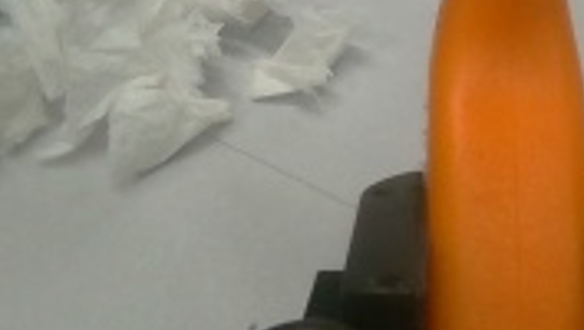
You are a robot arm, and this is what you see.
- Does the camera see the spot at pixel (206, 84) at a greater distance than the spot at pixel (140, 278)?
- Yes.
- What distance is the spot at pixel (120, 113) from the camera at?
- About 26.8 cm.
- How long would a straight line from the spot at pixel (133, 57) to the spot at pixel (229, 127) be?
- About 4.3 cm.
